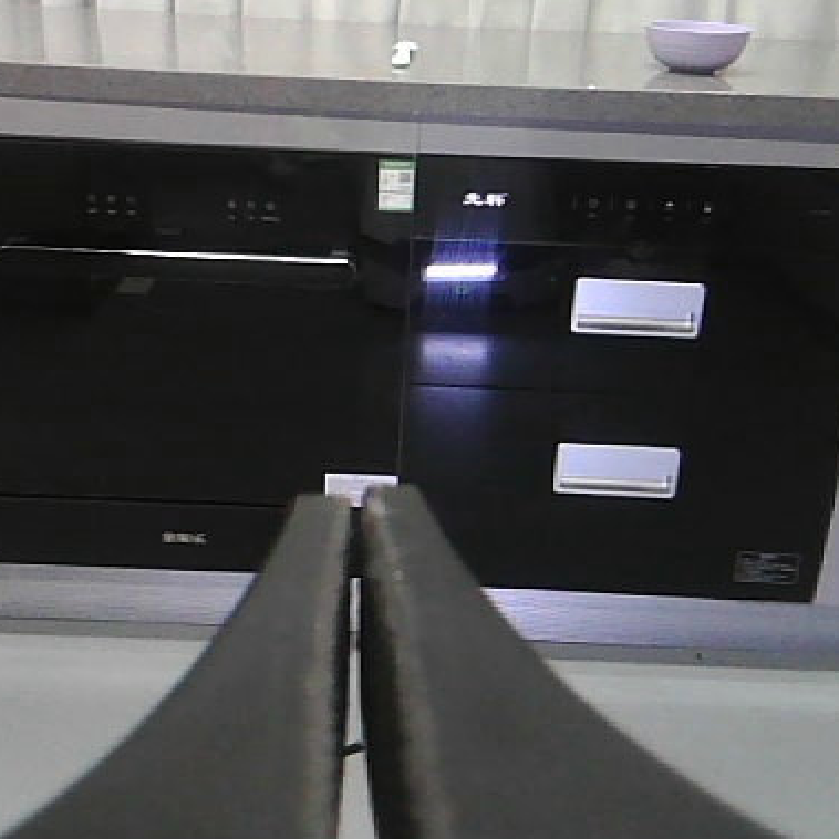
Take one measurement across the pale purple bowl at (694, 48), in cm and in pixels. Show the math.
Real size ~ 11.5 cm
Edges: (649, 48), (744, 48)
Size in pixels = 744 - 649 = 95 px
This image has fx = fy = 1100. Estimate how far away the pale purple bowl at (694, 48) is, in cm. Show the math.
Distance from the camera = focal length * real size / size in pixels = 1100 * 11.5 / 95 = 133.2 cm
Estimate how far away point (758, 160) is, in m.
1.33
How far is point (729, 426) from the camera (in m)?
1.46
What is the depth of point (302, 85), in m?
1.31
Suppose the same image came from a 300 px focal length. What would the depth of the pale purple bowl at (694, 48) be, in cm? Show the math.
Distance from the camera = focal length * real size / size in pixels = 300 * 11.5 / 95 = 36.3 cm
